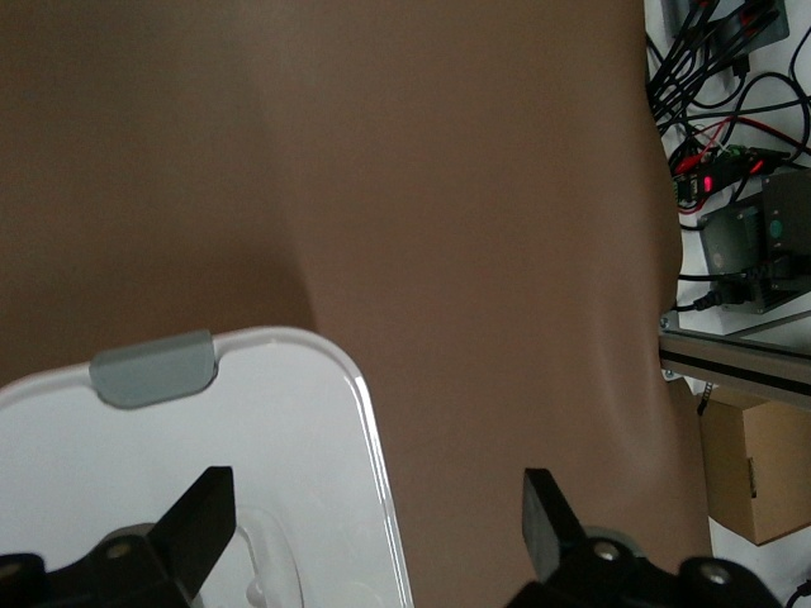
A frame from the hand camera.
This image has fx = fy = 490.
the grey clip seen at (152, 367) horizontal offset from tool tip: Left: 5 in
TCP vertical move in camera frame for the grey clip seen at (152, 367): Up
